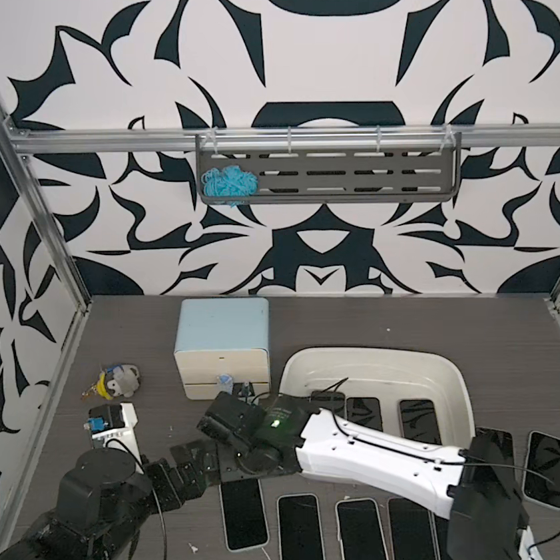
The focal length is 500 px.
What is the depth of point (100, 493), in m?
0.47
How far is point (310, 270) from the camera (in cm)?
120.9
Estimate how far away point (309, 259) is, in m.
1.14
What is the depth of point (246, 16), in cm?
79.7
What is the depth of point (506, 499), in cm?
53.7
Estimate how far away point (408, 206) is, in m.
1.08
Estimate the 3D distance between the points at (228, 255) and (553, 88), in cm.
70.9
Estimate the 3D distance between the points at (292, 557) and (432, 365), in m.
0.46
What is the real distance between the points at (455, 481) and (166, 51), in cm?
78.5
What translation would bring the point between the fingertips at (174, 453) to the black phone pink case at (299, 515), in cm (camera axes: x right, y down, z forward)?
17.5, 14.7, 18.6
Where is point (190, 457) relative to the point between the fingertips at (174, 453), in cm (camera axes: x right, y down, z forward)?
4.2, -1.4, -9.3
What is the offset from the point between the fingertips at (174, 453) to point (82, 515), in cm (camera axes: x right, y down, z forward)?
-2.8, 0.9, -23.2
